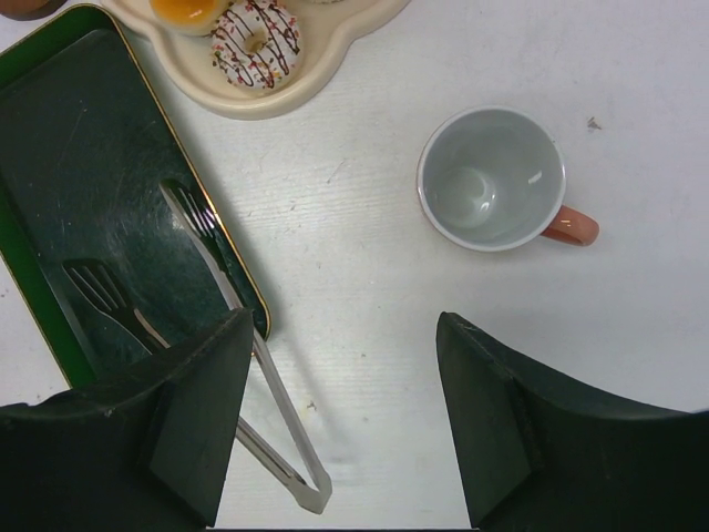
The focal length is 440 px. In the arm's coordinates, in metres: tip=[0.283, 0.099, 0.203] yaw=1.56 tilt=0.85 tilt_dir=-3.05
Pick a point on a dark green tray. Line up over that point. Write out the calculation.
Dark green tray: pixel (90, 144)
Spot straight below the gripper: (376, 282)
Error right in the image ≈ -0.243 m
Error up in the image ≈ 0.115 m
Image right, in the arm's axes = (cos(yaw), sin(yaw)) = (cos(1.56), sin(1.56)) = (0.011, 1.000)
Image up, in the arm's axes = (-sin(yaw), cos(yaw)) = (-1.000, 0.011)
Move = error right · image right + error up · image up = -0.243 · (0.011, 1.000) + 0.115 · (-1.000, 0.011) = (-0.118, -0.242) m
Goal = tip + move = (0.283, 0.099) + (-0.118, -0.242) = (0.165, -0.143) m
Distance to move = √((-0.118)² + (-0.242)²) = 0.269 m
Already lined up (within 0.02 m)? 0.269 ≥ 0.02, so no
